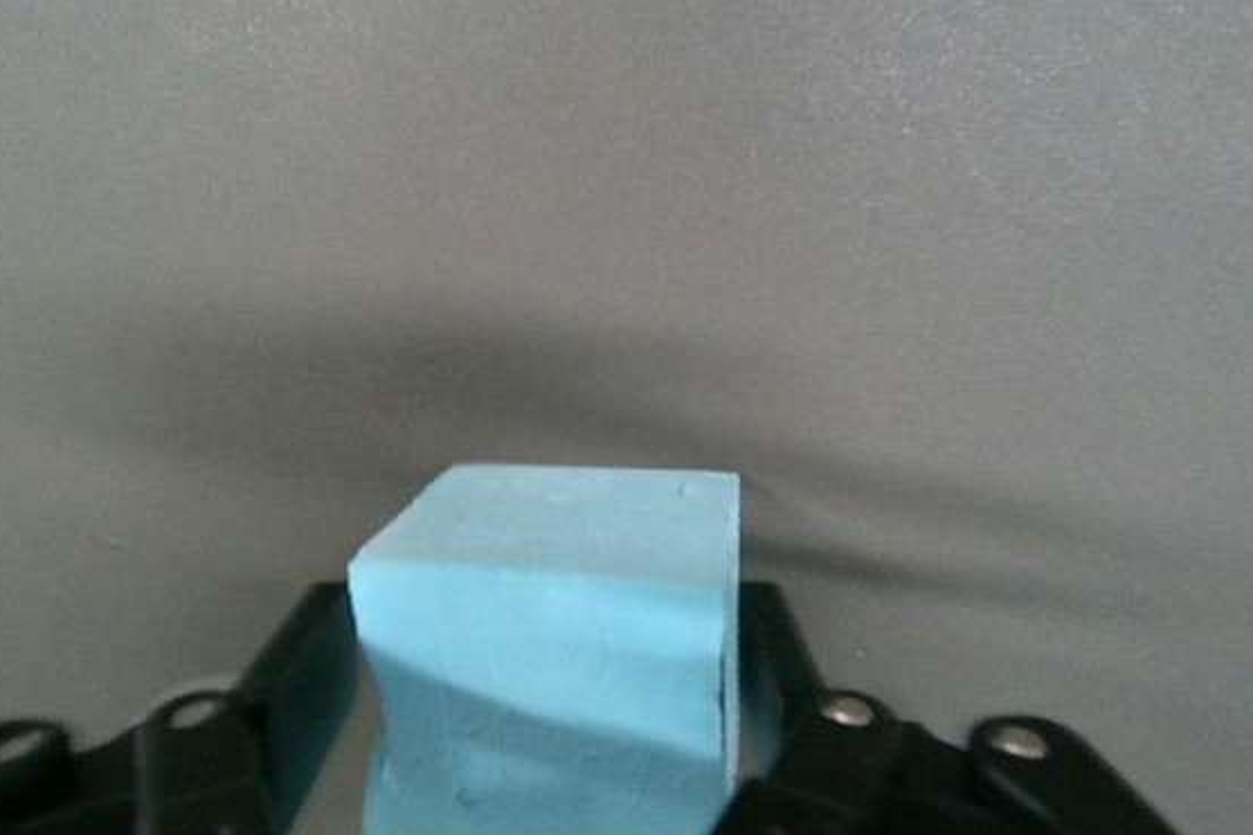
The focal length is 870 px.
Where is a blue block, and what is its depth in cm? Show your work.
Position in the image: (545, 611)
Endpoints: (370, 662), (736, 662)
Span in the image = 736 - 370 = 366 px
Real span ≈ 5.6 cm
Depth = focal length · real span / span in the image = 870 · 5.6 / 366 = 13.3 cm
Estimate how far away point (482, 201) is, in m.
0.186
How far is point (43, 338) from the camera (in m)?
0.205
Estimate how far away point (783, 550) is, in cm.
18.5
